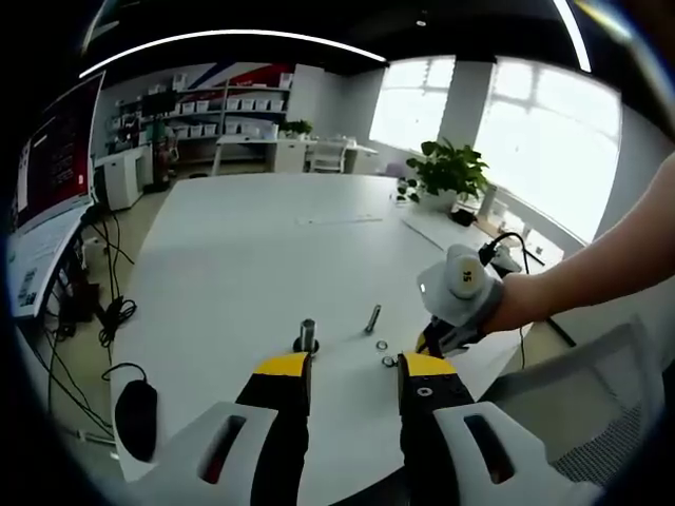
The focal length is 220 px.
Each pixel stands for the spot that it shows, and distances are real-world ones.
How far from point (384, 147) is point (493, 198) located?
3.148m

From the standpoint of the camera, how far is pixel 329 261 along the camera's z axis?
1.644 ft

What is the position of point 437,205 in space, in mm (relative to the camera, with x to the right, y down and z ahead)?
(422, -243, 1003)

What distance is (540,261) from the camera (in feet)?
2.695

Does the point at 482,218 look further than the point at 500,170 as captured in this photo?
No

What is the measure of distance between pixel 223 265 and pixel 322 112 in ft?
18.920

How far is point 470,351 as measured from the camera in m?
0.342

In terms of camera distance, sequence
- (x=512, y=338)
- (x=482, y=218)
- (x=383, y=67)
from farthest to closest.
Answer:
(x=383, y=67)
(x=482, y=218)
(x=512, y=338)

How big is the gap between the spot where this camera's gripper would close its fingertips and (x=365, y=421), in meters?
0.188

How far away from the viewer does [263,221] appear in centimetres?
60.6

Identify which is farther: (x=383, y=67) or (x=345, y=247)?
(x=383, y=67)

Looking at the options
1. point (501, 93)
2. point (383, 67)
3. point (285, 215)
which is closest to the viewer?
point (285, 215)

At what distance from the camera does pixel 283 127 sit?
3080mm

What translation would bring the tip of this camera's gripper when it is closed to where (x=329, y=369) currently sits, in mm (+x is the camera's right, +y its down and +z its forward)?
(-26, 109, 157)

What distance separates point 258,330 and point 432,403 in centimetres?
30.6

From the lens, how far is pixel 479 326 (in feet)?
0.704

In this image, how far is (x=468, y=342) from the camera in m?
0.233

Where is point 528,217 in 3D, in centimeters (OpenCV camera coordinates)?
(191.0, -40.1, 178.4)

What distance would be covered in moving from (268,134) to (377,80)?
2737mm

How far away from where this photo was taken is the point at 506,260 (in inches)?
24.30

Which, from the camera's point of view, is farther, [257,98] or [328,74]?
[328,74]

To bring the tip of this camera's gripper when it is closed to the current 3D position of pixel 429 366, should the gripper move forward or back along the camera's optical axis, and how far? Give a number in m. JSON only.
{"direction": "back", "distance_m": 0.034}

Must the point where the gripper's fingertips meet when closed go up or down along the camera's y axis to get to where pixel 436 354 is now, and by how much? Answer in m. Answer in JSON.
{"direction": "down", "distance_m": 0.084}

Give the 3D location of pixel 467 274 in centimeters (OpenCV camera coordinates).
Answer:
(10.5, 1.7, 17.9)

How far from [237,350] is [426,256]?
533 millimetres

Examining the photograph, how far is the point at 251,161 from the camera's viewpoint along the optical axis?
422.0 cm

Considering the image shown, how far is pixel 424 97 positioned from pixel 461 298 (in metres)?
3.841
